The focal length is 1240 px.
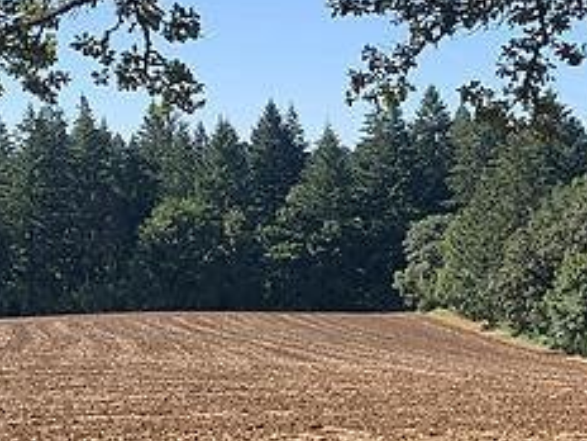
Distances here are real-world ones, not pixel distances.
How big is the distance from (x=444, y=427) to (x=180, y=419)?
687 cm

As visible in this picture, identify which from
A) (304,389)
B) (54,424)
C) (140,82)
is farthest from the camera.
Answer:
(304,389)

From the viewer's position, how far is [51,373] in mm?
47898

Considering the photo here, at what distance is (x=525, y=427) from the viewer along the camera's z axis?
31.0m

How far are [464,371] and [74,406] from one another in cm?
2222

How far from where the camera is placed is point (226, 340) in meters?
70.2

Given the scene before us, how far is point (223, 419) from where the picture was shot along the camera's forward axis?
3256cm

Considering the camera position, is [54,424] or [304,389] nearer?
[54,424]

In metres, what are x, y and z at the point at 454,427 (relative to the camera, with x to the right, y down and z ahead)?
(3.95, 5.08, 30.91)

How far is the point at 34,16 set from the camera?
31.6 ft

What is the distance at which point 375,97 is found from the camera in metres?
11.4

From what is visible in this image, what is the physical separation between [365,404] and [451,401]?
2.90 m

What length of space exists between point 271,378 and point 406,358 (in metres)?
16.5

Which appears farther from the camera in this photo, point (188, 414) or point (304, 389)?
point (304, 389)

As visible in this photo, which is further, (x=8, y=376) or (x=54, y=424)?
(x=8, y=376)

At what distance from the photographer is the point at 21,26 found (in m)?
9.55

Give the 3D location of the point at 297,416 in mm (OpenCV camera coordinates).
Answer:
(90, 5223, 33250)

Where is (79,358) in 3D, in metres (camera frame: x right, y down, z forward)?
(-9.77, 6.29, 56.47)

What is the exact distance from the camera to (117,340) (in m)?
69.1

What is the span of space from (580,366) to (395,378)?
678 inches

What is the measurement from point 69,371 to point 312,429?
21139 mm

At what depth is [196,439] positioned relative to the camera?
92.4 feet

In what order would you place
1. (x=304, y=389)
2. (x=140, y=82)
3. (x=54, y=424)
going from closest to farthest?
(x=140, y=82) → (x=54, y=424) → (x=304, y=389)
